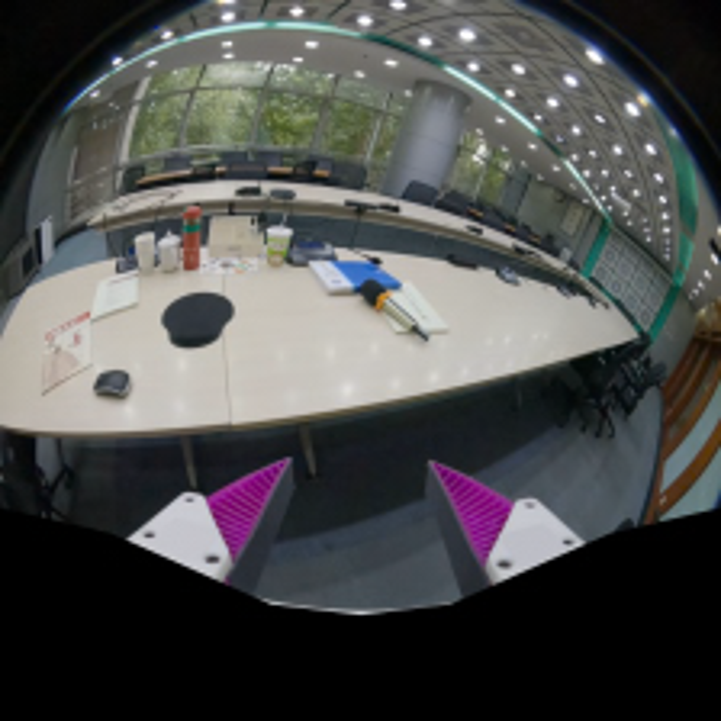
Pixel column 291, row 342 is 0.0 centimetres above the tabletop.
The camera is 45.6 centimetres above the tabletop.
